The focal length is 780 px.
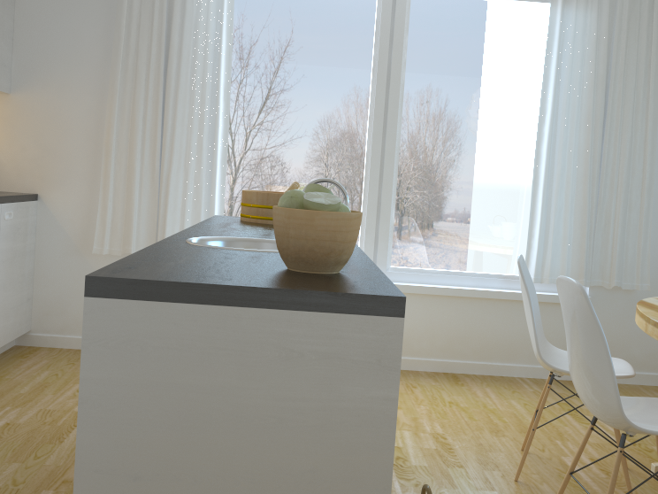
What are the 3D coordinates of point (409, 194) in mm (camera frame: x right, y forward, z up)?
(516, 4997, 337)

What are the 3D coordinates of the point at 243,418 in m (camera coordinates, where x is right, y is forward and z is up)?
(-0.16, 1.49, -0.32)

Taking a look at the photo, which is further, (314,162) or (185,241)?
(314,162)

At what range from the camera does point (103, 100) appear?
4.77 meters

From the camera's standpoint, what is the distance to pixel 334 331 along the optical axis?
148 cm

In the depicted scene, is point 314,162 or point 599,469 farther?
point 314,162

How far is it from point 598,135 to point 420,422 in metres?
2.17

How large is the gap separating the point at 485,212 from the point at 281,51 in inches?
64.8

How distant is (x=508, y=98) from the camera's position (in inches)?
196

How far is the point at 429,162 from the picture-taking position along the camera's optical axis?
4.99m

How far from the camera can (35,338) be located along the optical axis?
4.87 metres

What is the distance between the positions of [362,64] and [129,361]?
12.3ft

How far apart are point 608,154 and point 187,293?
13.1 ft

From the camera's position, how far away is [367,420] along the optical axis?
4.91ft

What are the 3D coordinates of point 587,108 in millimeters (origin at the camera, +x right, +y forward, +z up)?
(1591, 4818, 853)

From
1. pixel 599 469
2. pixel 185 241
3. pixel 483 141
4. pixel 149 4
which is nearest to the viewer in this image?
pixel 185 241

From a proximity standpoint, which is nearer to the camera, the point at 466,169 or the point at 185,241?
the point at 185,241

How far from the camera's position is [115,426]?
58.1 inches

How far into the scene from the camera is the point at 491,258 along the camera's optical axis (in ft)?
16.6

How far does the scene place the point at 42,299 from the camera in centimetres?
486

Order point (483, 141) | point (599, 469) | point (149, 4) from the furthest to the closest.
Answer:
point (483, 141), point (149, 4), point (599, 469)

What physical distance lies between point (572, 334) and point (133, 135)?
306 cm

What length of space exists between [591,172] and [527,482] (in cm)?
230
